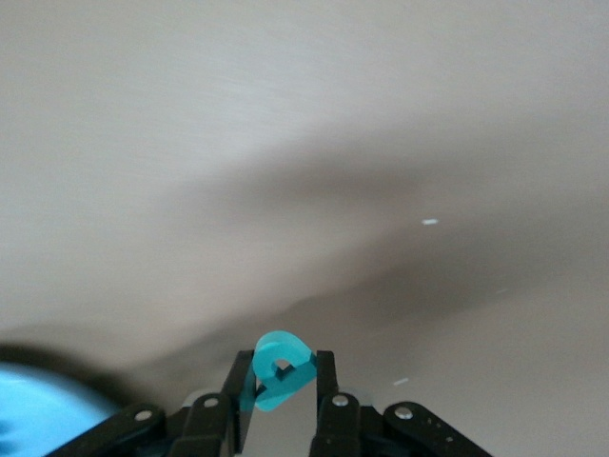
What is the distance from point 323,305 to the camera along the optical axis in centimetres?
19.9

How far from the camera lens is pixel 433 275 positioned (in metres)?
0.194

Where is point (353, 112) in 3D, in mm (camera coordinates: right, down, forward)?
(22, -57, 175)

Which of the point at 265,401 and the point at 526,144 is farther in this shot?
the point at 526,144

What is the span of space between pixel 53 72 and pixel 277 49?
0.105 metres

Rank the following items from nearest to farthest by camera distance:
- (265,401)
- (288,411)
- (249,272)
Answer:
(265,401) < (249,272) < (288,411)

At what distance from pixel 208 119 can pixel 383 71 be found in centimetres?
8.5

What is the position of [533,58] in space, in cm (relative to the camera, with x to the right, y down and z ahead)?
(10.4, -8.0, 16.9)

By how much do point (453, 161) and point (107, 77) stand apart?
17.0 cm

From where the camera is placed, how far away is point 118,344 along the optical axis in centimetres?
20.4

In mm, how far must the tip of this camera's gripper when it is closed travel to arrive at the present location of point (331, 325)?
46

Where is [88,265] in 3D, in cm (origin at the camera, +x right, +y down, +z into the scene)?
(-11.6, 1.7, 19.3)

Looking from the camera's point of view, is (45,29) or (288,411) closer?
(45,29)

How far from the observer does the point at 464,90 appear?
0.172 meters

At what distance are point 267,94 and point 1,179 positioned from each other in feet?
0.459

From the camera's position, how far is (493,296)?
197 mm

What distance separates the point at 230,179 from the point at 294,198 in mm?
33

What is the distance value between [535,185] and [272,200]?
0.131 meters

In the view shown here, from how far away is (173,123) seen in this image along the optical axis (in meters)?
0.176

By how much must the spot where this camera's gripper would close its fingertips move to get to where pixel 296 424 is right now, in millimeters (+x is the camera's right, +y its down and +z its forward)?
(4, 51, 53)

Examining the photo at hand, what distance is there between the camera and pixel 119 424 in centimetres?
10.4

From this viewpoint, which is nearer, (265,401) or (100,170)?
(265,401)

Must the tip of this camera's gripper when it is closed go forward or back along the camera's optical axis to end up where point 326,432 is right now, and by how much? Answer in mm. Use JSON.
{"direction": "back", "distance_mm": 69}

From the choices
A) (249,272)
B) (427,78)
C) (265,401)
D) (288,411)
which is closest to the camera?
(265,401)

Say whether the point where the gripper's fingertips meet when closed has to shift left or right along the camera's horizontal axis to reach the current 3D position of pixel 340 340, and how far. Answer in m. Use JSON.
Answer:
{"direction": "right", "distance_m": 0.028}

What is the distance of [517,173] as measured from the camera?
0.181 m

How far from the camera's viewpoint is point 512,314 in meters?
0.200
